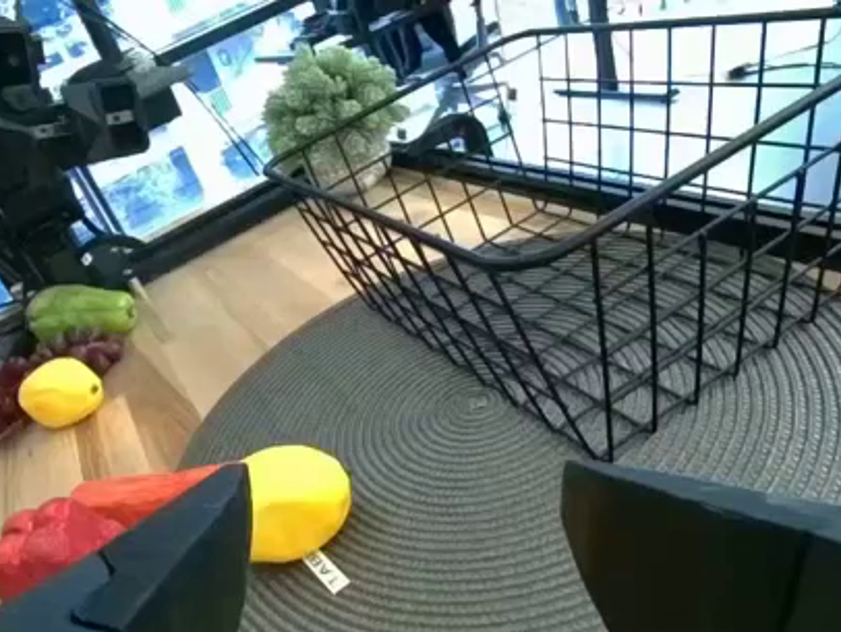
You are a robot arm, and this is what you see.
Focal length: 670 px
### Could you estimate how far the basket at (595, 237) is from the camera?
22.3 cm

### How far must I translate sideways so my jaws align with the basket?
right by 7.1 cm

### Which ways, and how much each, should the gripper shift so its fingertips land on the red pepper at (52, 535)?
left by 14.1 cm, then down by 11.5 cm, then forward by 15.6 cm

